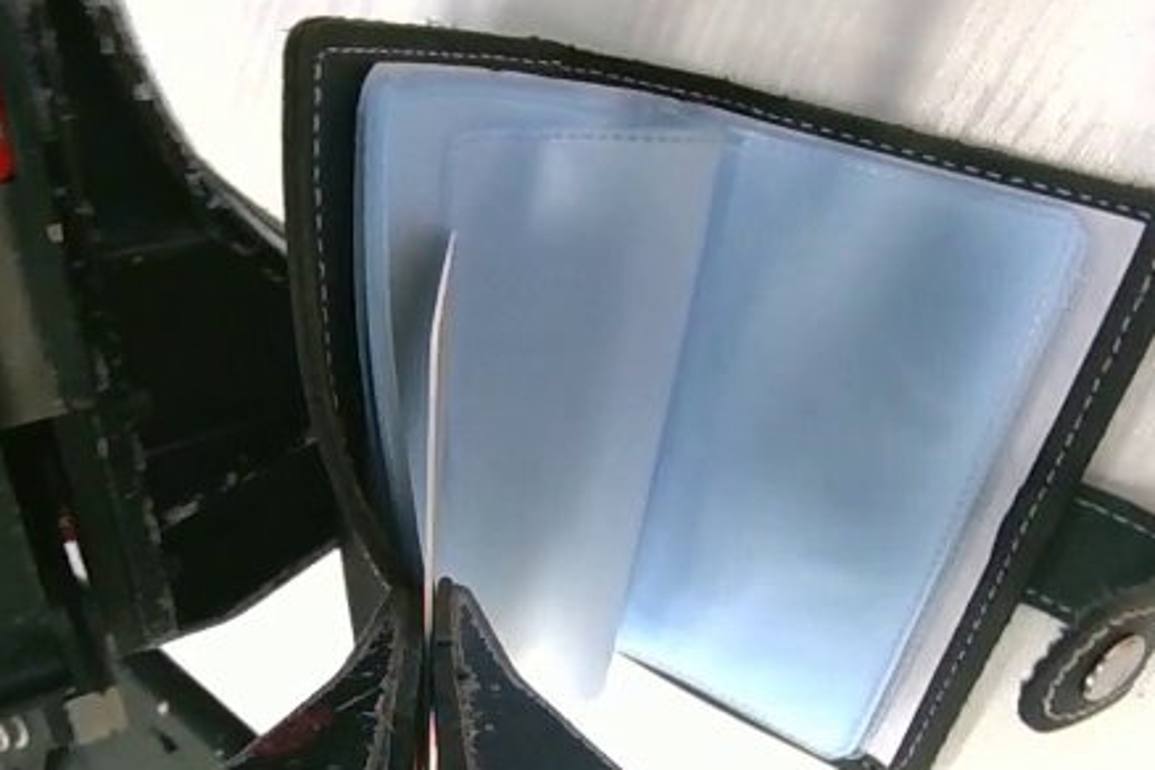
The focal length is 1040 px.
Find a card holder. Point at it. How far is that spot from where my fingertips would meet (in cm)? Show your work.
Where the fingertips would meet: pixel (432, 608), depth ≈ 14.9 cm
Card holder: pixel (900, 352), depth ≈ 15.7 cm
Ahead = object depth - fingertip depth = 15.7 - 14.9 = 0.8 cm
Right of the fingertips ≈ 7.1 cm
Down from the fingertips ≈ -3.8 cm
Total distance = √(ahead² + right² + down²) = √(0.8² + 7.1² + (-3.8)²) = 8.1 cm
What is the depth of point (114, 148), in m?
0.119
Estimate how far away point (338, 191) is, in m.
0.123
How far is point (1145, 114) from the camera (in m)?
0.136
